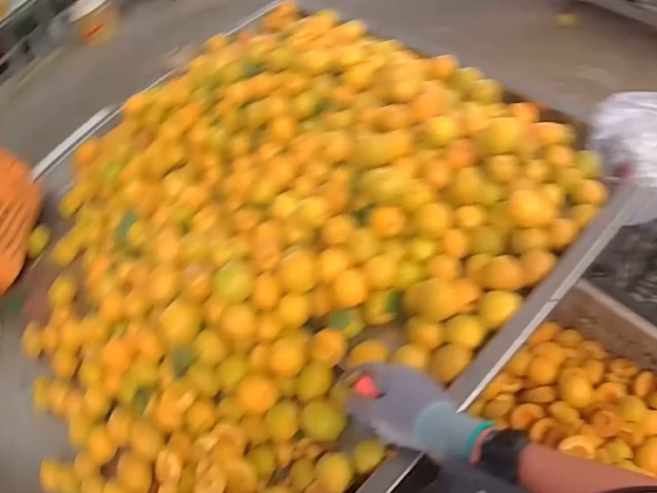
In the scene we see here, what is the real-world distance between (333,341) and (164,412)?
251 mm

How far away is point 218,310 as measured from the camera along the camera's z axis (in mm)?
662

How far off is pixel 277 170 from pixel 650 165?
540 mm

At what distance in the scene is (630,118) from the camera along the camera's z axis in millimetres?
645

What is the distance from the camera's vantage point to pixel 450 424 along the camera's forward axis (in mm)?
441

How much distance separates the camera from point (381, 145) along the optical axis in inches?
29.15

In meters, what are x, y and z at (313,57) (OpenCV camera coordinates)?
(-0.042, -0.325, 0.912)

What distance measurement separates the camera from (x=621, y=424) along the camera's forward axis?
0.620 metres

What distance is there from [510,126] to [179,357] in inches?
21.00

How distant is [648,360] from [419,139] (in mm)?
479

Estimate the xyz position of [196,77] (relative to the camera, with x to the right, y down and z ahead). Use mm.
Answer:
(-274, -309, 987)

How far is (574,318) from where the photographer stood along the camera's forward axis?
0.803 m

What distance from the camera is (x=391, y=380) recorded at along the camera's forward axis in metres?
0.493

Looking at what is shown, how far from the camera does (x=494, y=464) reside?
0.397 metres

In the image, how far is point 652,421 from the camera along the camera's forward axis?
62.8cm

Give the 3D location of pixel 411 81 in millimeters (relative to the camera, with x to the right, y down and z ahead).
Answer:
(117, -249, 787)
